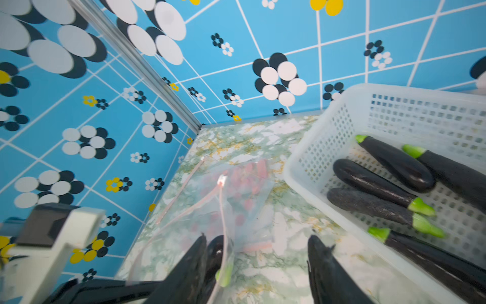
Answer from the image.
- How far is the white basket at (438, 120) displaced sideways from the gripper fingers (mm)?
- 335 mm right
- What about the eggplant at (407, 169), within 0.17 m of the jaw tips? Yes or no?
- no
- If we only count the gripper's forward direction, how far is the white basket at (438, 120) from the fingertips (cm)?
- 23.7 cm
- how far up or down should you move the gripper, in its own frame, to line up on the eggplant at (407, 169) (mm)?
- 75 mm down
